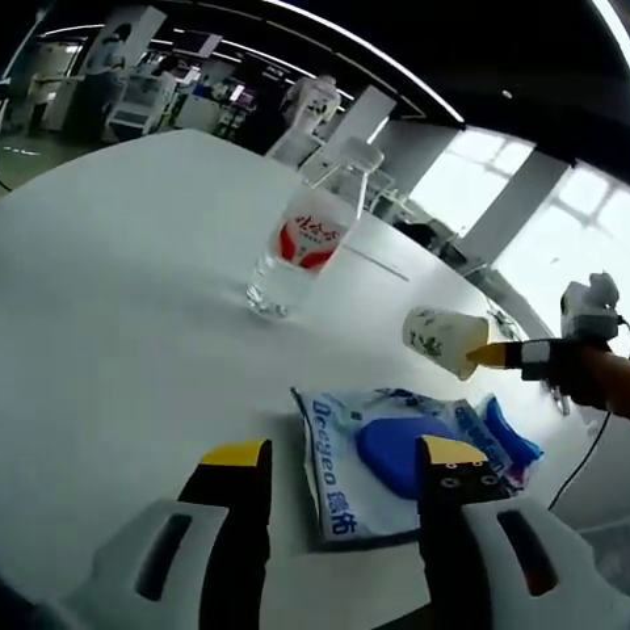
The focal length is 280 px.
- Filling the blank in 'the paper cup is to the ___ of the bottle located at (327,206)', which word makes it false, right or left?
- Left.
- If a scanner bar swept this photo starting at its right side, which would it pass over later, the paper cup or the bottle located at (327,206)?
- The bottle.
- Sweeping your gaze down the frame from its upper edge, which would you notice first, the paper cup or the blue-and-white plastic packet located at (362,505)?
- The paper cup.
